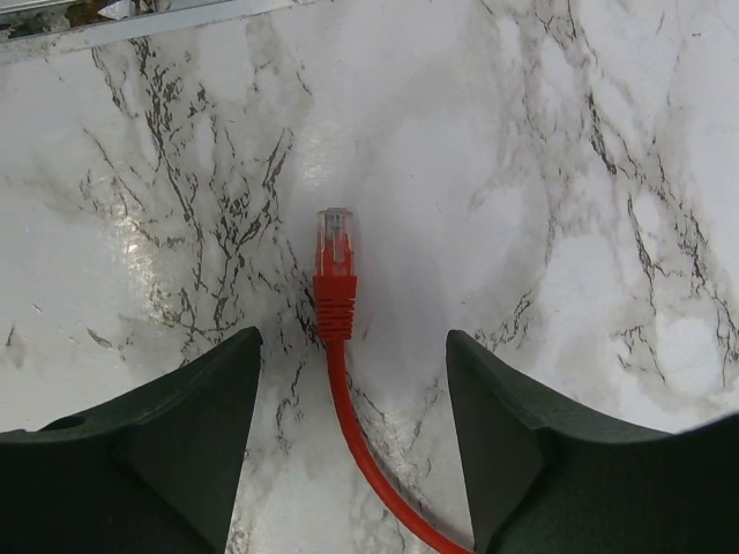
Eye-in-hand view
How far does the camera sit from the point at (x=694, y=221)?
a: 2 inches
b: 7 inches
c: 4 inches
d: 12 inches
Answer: b
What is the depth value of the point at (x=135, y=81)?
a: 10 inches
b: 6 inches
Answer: b
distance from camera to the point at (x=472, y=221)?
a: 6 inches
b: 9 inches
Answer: a
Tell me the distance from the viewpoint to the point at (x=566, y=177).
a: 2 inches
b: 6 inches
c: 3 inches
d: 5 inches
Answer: b
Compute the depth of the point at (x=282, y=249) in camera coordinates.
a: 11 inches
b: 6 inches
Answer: b
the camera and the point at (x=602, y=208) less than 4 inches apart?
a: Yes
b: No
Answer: b
